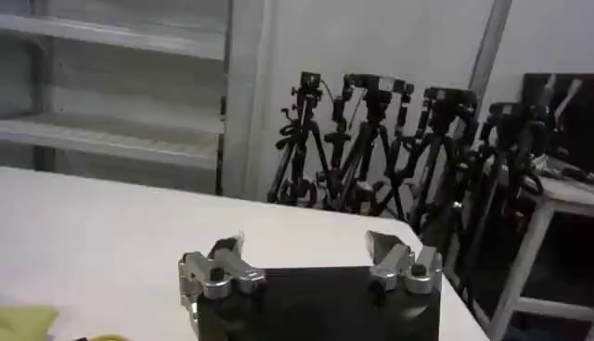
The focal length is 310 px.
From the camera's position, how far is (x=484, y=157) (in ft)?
4.137

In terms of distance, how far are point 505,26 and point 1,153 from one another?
2258 millimetres

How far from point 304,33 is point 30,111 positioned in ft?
4.126

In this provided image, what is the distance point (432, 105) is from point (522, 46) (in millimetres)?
697

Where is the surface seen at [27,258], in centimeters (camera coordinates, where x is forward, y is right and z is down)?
(36.9, -33.2, 9.9)

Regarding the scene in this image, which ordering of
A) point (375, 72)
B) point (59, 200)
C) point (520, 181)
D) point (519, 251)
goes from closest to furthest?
point (59, 200), point (520, 181), point (519, 251), point (375, 72)

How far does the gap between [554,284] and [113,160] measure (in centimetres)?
200.5

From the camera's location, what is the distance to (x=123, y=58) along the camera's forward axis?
51.83 inches

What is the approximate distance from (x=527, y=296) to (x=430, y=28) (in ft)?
4.136

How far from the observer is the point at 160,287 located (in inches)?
13.96

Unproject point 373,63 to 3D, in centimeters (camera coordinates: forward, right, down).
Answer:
(149.2, 35.5, -55.0)

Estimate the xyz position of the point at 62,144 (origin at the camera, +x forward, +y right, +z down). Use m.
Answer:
(1.040, -0.814, -0.111)

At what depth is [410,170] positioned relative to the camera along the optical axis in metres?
1.335

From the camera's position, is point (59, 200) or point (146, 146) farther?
point (146, 146)

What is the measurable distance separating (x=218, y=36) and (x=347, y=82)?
2.043ft

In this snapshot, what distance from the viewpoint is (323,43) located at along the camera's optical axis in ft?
4.789

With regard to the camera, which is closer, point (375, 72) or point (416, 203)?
point (416, 203)

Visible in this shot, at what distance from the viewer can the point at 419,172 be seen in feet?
5.016

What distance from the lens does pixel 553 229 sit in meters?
1.218

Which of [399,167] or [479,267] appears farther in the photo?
[399,167]

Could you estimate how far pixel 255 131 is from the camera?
1.537m

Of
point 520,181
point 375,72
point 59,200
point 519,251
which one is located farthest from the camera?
point 375,72

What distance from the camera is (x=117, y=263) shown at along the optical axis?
0.383 m
